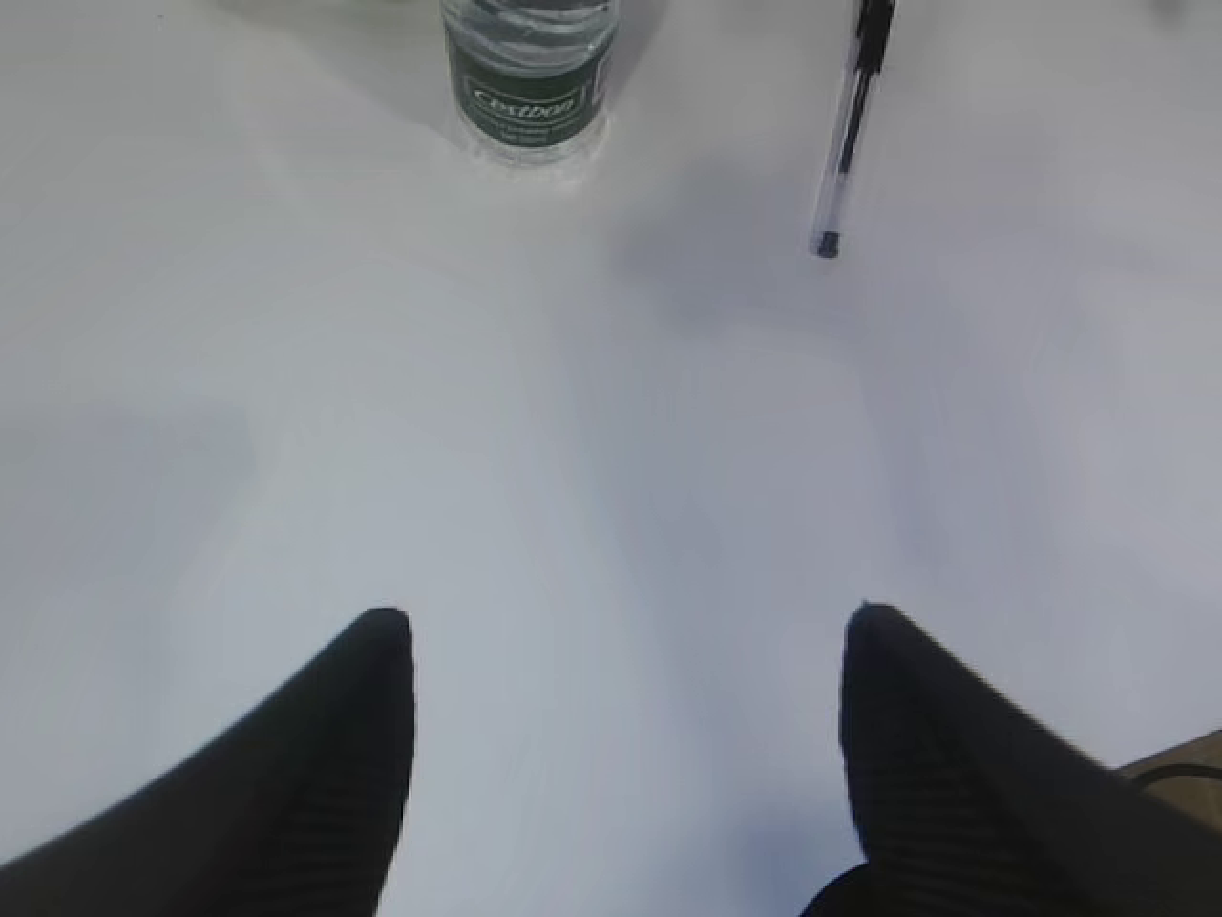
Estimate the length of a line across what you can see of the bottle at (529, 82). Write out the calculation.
Physical size ≈ 5.3 cm
Edges: (453, 82), (604, 82)
Size in the image = 604 - 453 = 151 px
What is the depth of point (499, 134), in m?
0.350
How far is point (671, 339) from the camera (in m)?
0.376
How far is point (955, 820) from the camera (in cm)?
8.6
